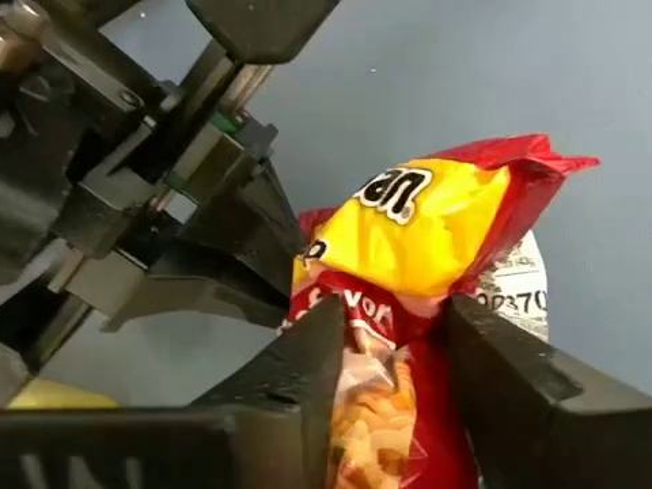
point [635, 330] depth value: 0.13 m
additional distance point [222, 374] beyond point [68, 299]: 0.05 m
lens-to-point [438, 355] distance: 0.09 m
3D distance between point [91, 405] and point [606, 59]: 0.27 m
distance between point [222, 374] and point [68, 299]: 0.07 m
